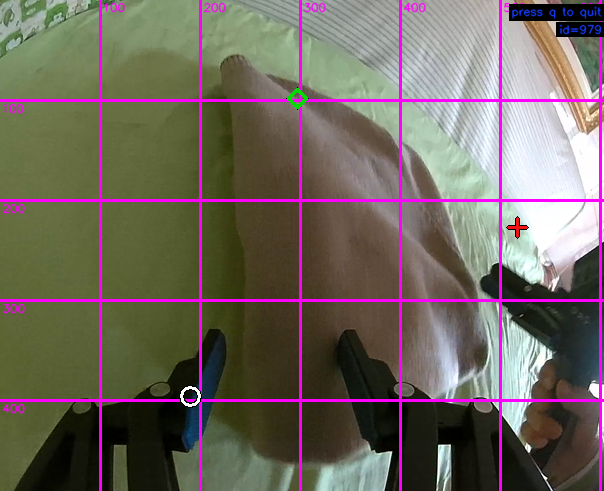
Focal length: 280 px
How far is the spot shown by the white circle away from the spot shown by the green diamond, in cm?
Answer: 21.4
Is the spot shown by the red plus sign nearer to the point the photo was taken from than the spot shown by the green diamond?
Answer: No
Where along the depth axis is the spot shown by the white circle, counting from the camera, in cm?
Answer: 6.8
